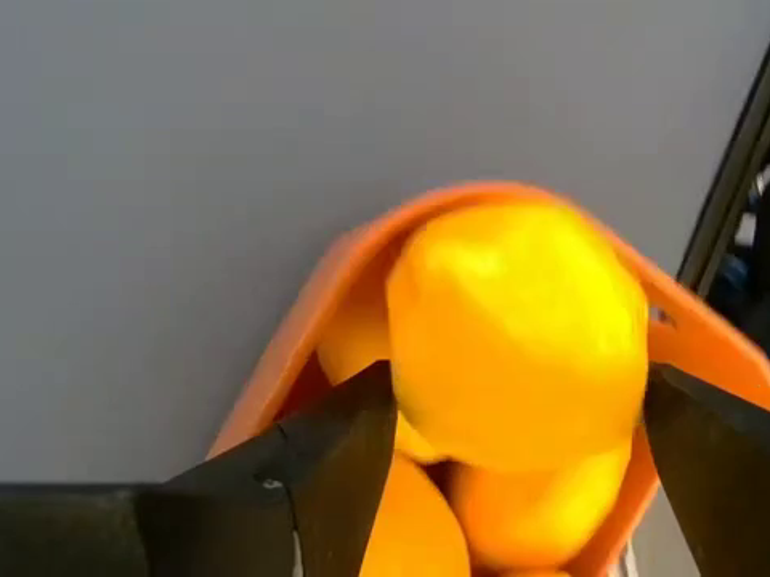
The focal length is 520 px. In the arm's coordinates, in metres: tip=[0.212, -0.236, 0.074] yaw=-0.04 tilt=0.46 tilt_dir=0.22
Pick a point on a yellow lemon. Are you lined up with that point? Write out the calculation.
Yellow lemon: pixel (517, 338)
Where the gripper would land: (504, 384)
Error right in the image ≈ -0.009 m (measured in the arm's xy plane; from this camera angle, the point appears right of the landing spot)
Error up in the image ≈ 0.018 m
Image right, in the arm's axes = (cos(yaw), sin(yaw)) = (cos(-0.04), sin(-0.04)) = (0.999, -0.040)
Image up, in the arm's axes = (-sin(yaw), cos(yaw)) = (0.040, 0.999)
Move = error right × image right + error up × image up = -0.009 × (0.999, -0.040) + 0.018 × (0.040, 0.999) = (-0.008, 0.018) m
New position = tip + move = (0.212, -0.236) + (-0.008, 0.018) = (0.204, -0.218) m
Distance to move = √((-0.008)² + 0.018²) = 0.01970 m
Lined up (within 0.02 m)? 0.01970 < 0.02, so yes
